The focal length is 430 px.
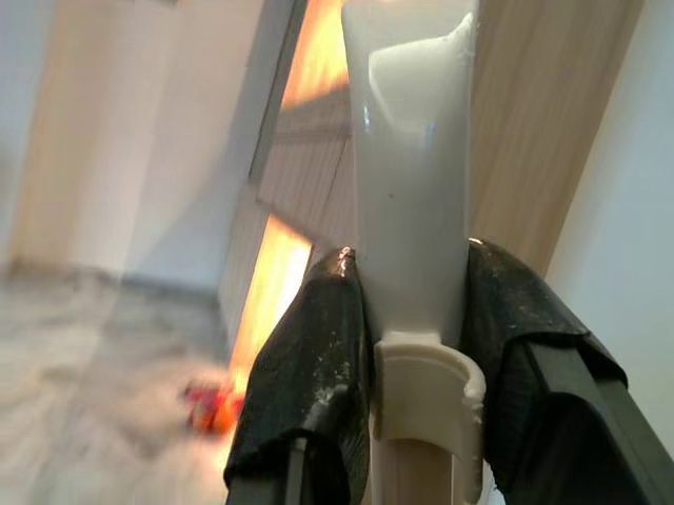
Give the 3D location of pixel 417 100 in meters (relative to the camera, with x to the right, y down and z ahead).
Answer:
(0.013, -0.024, 0.069)

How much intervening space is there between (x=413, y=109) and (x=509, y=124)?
868 millimetres

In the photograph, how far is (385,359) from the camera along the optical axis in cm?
6.6

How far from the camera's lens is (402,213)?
0.234 feet

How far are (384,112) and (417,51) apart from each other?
0.036ft

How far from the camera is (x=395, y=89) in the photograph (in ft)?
0.228

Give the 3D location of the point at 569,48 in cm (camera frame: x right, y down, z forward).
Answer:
(46.5, -39.8, 85.2)

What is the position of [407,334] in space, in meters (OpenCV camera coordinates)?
(0.012, 0.015, 0.072)

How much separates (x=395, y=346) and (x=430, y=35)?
1.98 inches

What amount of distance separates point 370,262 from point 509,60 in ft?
2.914

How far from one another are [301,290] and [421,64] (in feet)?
0.137

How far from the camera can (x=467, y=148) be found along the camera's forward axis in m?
0.070

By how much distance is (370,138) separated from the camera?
71mm

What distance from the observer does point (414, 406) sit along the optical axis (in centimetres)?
6.8

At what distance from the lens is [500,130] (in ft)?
2.758

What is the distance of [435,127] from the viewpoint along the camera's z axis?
6.8cm

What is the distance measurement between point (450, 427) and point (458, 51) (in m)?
0.060

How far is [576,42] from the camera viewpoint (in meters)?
0.854
